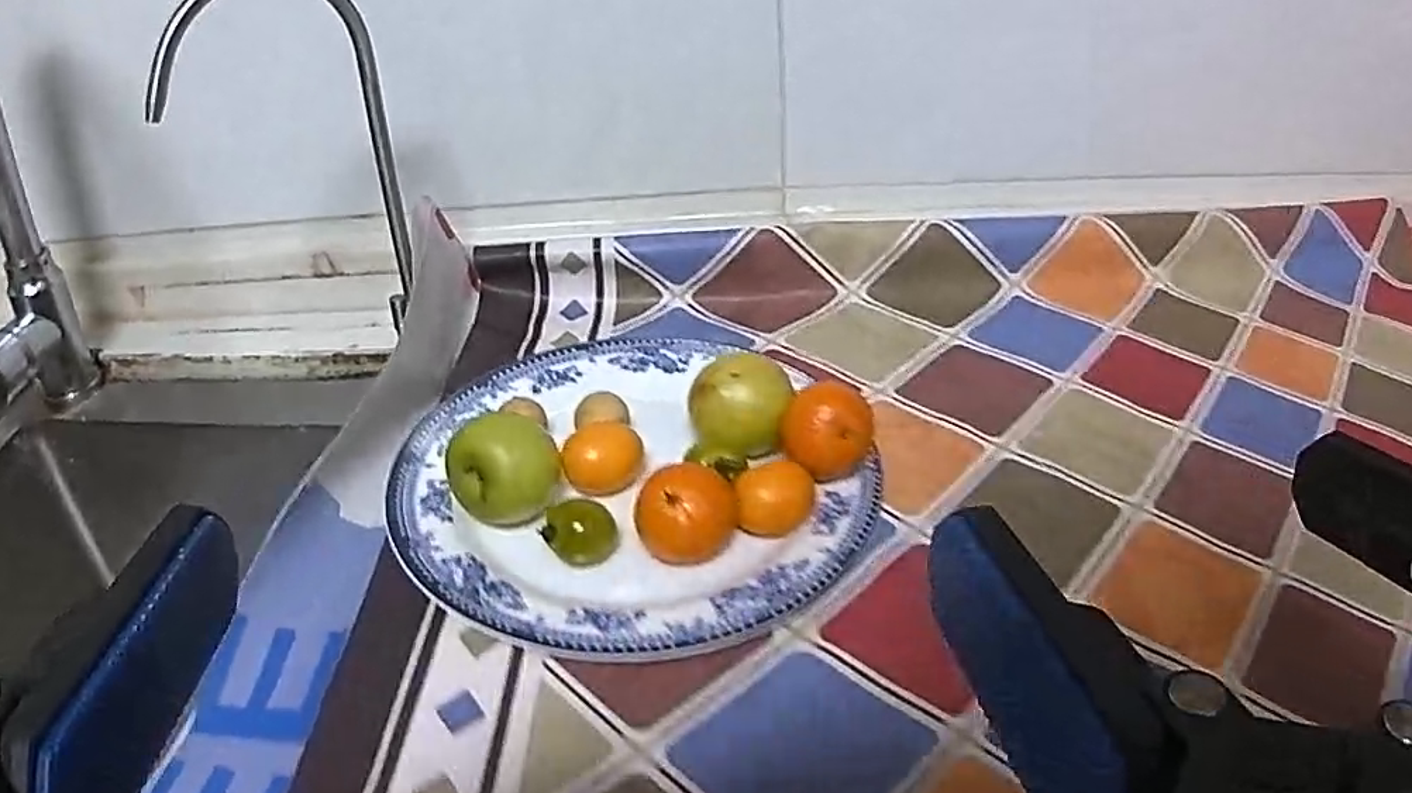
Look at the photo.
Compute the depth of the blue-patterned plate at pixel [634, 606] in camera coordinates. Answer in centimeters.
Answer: 31.2cm
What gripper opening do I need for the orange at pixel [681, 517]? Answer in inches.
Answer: 1.6in
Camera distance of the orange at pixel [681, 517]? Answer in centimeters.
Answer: 32.4cm
